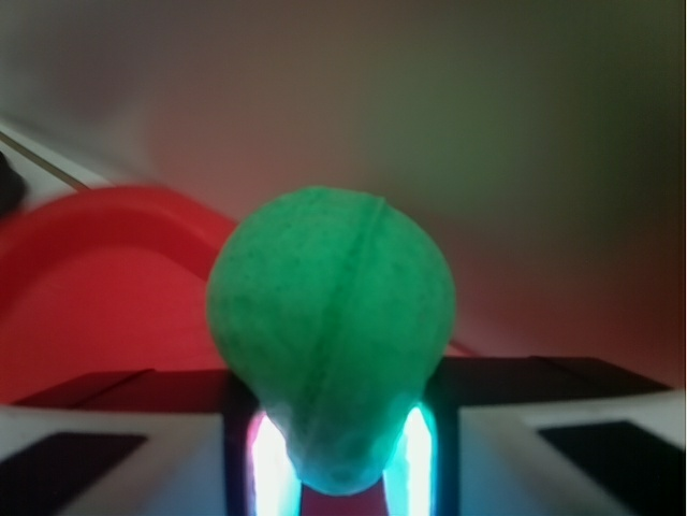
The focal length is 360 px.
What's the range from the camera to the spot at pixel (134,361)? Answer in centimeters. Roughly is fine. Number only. 12
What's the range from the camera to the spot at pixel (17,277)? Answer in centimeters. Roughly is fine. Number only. 13
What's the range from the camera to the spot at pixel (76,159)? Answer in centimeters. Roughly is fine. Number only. 16
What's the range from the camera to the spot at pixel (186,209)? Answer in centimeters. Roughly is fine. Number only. 14
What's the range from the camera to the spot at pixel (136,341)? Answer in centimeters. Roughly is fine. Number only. 12
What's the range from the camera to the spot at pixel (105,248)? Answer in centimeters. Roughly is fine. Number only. 14
